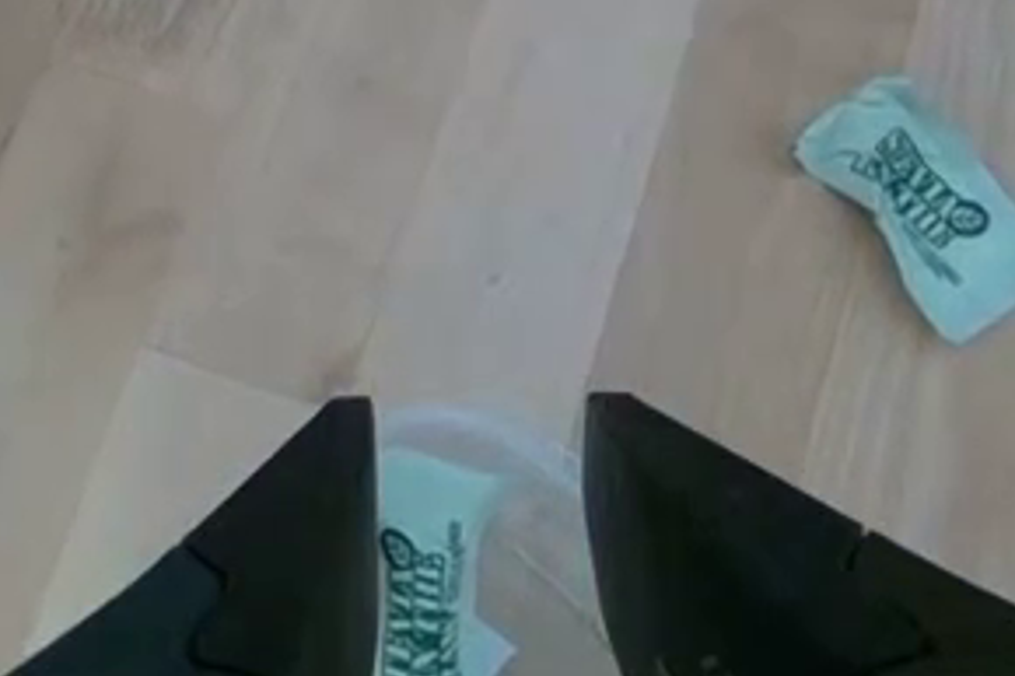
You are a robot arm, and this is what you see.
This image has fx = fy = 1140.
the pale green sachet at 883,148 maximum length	5.6 cm
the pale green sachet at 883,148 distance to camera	24.5 cm
